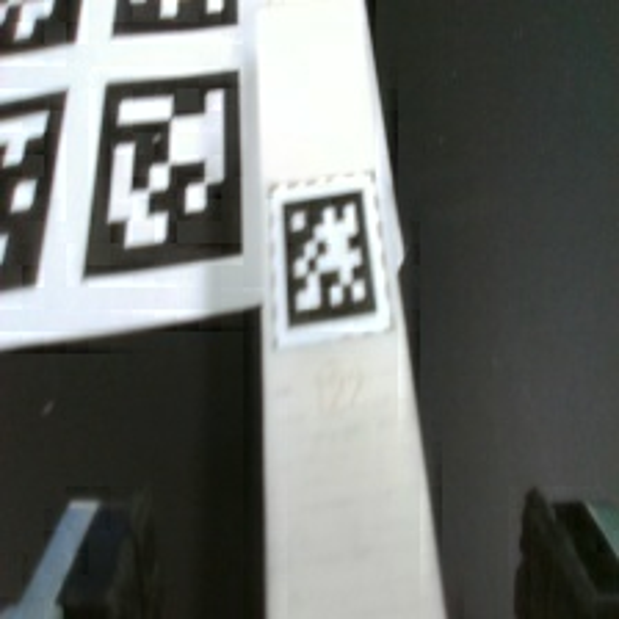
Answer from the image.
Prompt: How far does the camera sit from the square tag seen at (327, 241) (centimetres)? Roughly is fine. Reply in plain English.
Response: From the viewpoint of this photo, the square tag seen at (327, 241) is 10 centimetres away.

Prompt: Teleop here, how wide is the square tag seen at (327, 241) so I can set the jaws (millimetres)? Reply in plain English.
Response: The square tag seen at (327, 241) has a width of 25 millimetres.

